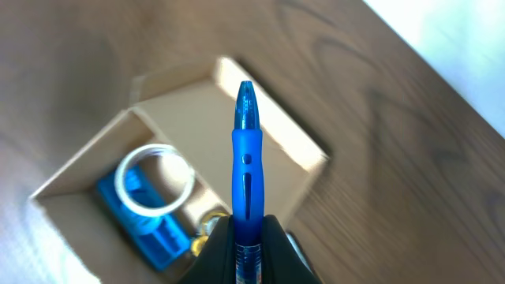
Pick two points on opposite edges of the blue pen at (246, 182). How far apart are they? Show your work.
Actual span ≈ 1.1 cm
Opposite edges: (232, 182), (263, 182)
Span in the image = 263 - 232 = 31 px
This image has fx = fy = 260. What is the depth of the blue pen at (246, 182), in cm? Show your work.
Depth = focal length * actual span / span in the image = 260 * 1.1 / 31 = 9.2 cm
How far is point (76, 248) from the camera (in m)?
0.26
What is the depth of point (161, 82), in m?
0.29
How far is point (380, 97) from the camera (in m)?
0.38
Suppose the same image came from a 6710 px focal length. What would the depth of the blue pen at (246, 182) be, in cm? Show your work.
Depth = focal length * actual span / span in the image = 6710 * 1.1 / 31 = 238.1 cm
